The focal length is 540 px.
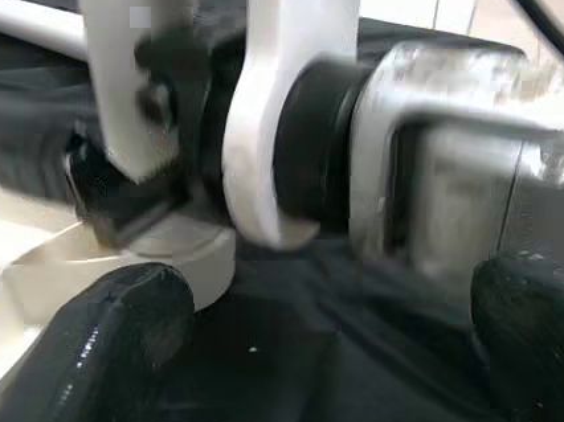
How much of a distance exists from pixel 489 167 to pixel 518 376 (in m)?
0.046

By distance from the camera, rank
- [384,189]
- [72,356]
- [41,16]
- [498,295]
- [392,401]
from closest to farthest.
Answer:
1. [72,356]
2. [498,295]
3. [384,189]
4. [392,401]
5. [41,16]

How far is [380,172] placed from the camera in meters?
0.123

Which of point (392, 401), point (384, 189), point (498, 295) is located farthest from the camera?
point (392, 401)

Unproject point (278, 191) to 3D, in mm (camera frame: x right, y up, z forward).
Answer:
(-1, 5, 134)

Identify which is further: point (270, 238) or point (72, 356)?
point (270, 238)

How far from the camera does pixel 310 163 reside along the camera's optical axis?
12.7 cm

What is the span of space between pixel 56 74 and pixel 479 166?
1.076 feet

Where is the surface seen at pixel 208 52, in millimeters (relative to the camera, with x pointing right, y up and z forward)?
(-18, 39, 134)

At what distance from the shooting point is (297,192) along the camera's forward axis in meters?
0.132

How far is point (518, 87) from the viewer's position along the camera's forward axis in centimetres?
11.6

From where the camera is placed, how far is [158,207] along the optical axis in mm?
145

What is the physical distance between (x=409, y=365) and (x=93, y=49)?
6.49 inches

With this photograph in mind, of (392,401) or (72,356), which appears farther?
(392,401)

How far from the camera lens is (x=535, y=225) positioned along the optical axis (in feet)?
0.368

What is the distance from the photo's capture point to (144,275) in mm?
86

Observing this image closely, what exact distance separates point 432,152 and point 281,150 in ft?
0.115

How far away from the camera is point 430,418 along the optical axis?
0.647ft

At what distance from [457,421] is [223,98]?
0.484 ft

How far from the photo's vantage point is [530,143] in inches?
4.30

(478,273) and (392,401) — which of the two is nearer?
(478,273)

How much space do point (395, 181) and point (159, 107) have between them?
70 mm

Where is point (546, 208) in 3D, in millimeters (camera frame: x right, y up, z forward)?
(54, 1, 110)
